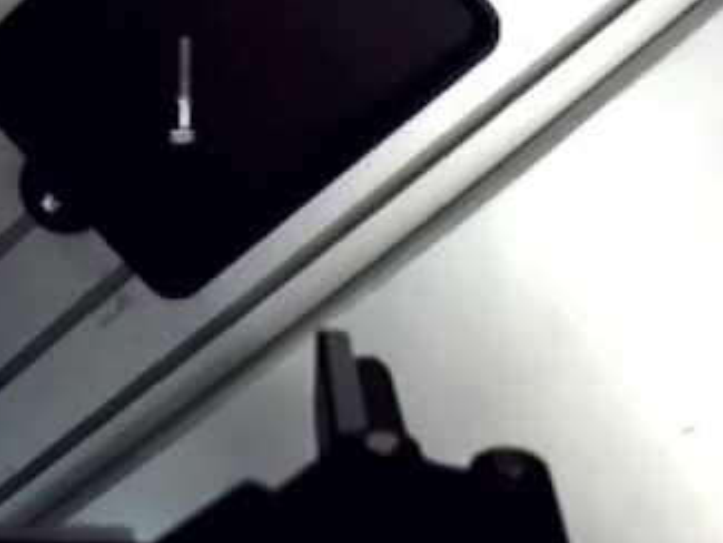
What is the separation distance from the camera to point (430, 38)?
37.2 cm

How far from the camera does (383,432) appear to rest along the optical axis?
127mm

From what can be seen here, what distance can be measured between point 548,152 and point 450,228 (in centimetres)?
5.9

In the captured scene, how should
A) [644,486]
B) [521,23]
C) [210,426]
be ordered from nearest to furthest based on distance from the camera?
[521,23] < [210,426] < [644,486]

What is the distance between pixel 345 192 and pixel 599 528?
25.3cm

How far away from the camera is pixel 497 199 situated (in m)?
0.40

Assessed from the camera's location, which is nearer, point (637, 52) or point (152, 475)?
point (637, 52)

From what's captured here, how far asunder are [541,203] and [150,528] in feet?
0.87

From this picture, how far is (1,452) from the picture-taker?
1.394 feet

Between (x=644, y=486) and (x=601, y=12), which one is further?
(x=644, y=486)

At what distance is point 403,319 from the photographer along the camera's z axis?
1.351ft

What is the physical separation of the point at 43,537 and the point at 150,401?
33.5 cm

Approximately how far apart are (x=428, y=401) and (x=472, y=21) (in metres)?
0.19

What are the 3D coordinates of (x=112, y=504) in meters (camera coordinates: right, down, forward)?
(-0.131, 0.125, 0.430)

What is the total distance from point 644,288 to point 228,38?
240 mm

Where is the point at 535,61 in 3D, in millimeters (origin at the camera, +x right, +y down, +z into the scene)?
(84, -99, 393)

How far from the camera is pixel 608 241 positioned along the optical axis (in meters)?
0.41

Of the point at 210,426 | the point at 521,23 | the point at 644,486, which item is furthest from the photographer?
the point at 644,486

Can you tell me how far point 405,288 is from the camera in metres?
0.41

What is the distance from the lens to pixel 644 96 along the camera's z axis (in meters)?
0.39

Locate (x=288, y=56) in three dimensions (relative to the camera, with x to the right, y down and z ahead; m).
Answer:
(-0.031, -0.094, 0.367)

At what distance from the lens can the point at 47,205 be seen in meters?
0.37

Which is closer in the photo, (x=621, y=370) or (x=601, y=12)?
(x=601, y=12)
